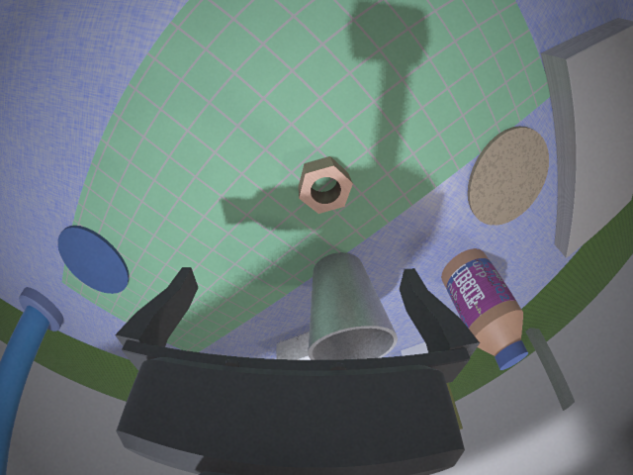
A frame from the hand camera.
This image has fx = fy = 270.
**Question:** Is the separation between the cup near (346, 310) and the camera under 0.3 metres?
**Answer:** Yes.

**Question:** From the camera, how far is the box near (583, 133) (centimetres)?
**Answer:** 13.5

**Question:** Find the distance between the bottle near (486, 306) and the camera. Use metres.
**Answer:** 0.200

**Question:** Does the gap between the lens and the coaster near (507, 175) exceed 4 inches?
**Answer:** Yes.

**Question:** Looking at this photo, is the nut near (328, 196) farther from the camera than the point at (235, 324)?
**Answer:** No.

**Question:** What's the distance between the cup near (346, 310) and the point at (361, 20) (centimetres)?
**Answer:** 18.6

